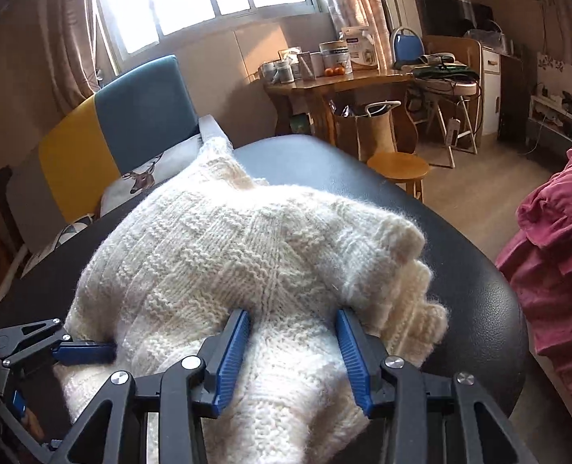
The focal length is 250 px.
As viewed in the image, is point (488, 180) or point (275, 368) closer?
point (275, 368)

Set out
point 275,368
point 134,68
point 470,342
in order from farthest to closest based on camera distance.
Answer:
point 134,68 > point 470,342 > point 275,368

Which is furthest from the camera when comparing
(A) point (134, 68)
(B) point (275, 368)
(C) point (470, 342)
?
(A) point (134, 68)

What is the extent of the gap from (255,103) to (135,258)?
1.268m

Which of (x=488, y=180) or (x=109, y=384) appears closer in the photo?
(x=109, y=384)

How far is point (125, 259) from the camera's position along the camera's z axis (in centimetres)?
14.2

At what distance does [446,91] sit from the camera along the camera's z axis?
0.921 metres

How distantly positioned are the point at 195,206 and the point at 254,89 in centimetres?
124.8

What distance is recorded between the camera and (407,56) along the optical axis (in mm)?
1096

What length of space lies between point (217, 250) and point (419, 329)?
11.6cm

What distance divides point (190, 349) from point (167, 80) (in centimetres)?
106.2

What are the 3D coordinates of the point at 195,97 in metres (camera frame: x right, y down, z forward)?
(-0.464, -0.696, 1.091)

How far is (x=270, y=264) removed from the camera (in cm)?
12.6

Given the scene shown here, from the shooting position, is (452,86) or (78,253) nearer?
(78,253)

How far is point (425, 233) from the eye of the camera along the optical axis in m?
0.202

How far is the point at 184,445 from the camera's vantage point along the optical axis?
3.9 cm

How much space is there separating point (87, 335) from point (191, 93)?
126.7 centimetres

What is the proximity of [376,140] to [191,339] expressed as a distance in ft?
3.343

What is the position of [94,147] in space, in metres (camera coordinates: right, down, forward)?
(-0.797, -0.367, 0.776)

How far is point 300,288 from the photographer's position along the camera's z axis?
0.390 ft

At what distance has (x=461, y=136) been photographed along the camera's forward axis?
1166 mm

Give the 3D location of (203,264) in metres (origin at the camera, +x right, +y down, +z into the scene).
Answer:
(-0.044, 0.017, 0.128)

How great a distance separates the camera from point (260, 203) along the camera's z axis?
0.150 meters
